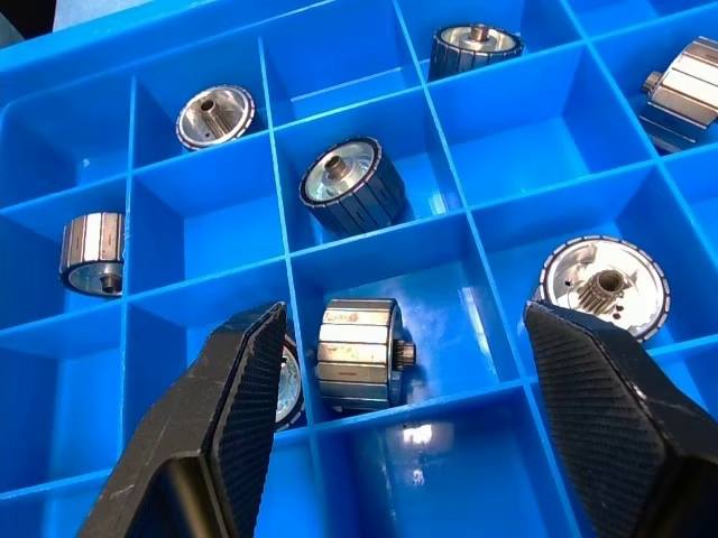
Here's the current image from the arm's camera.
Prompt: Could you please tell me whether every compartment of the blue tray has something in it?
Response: No, several of the compartments are empty.

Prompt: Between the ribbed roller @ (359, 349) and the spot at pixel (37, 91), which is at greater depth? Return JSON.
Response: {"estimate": "spot at pixel (37, 91)"}

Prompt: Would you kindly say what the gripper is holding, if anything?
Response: The gripper is open and does not appear to be holding anything.

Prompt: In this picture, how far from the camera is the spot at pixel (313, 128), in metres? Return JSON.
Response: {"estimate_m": 0.158}

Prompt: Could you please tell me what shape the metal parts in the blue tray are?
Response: They are short cylinders.

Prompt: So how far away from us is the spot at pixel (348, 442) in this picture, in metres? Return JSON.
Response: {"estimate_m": 0.142}

